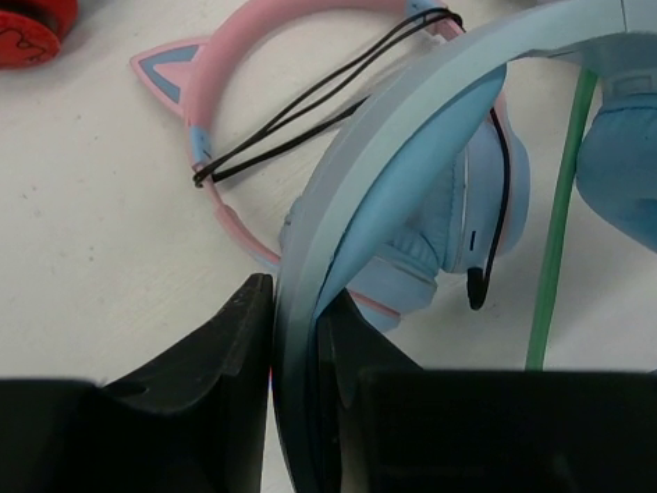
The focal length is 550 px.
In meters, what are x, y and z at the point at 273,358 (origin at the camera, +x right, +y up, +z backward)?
(-0.012, -0.025, -0.121)

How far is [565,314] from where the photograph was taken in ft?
1.10

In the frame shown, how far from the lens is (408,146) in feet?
0.37

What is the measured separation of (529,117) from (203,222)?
21.2 cm

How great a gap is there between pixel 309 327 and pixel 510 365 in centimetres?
25.3

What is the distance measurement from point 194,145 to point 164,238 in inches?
2.64

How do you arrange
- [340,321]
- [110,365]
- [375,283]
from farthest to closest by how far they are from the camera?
[110,365]
[375,283]
[340,321]

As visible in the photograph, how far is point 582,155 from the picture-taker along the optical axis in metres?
0.17

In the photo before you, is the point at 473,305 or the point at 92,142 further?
the point at 92,142

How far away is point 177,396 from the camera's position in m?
0.07

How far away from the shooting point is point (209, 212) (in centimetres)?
33.5

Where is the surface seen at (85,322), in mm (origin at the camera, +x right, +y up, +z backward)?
(-151, -47, -334)

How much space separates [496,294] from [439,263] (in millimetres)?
77

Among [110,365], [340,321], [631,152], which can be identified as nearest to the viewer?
[340,321]

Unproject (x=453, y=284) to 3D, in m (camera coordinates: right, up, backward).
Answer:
(0.076, -0.023, -0.335)

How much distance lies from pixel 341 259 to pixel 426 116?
35 millimetres

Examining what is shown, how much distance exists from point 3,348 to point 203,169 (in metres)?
0.17

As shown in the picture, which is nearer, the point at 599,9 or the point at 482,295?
the point at 599,9

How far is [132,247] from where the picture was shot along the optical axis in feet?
1.10

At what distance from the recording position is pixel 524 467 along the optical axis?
0.102 feet

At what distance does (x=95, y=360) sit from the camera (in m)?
0.33

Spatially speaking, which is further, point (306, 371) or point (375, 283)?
point (375, 283)

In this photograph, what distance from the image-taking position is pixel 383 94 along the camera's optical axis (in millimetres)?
124
